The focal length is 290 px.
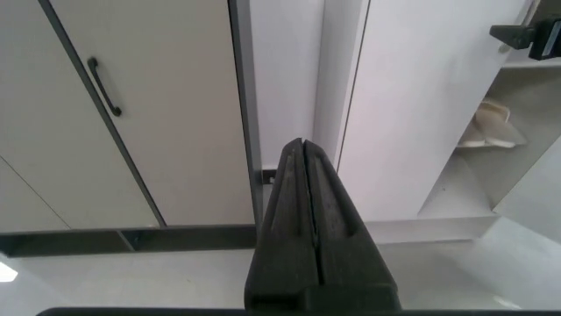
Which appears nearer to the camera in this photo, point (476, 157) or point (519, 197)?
point (519, 197)

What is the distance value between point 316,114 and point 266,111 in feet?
0.502

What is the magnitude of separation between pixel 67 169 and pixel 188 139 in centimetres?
28.8

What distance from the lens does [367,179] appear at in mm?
676

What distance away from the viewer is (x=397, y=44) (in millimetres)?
447

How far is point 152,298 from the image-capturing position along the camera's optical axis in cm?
80.4

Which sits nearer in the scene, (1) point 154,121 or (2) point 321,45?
(1) point 154,121

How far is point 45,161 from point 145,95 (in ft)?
0.986

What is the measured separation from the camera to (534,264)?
869 millimetres

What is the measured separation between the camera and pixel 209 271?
854 mm

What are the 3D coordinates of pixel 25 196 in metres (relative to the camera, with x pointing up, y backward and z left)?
(-0.080, -0.671, 0.598)

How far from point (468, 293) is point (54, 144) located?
110.1 centimetres

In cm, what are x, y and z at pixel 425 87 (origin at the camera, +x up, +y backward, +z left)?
(13.3, -50.5, -25.9)

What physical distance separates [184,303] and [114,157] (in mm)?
449

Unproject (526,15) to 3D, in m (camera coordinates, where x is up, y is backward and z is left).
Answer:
(0.218, -0.422, -0.367)

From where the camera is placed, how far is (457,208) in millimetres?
828

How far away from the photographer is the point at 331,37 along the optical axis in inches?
23.48

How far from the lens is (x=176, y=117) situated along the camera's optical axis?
0.533 metres

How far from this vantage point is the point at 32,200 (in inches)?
26.88

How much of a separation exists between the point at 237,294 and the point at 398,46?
2.380 feet

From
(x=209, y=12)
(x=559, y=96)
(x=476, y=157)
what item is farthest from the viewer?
(x=476, y=157)

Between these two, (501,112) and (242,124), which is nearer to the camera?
(242,124)

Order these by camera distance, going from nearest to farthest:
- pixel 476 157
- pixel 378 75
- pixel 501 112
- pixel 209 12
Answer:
pixel 209 12 < pixel 378 75 < pixel 501 112 < pixel 476 157
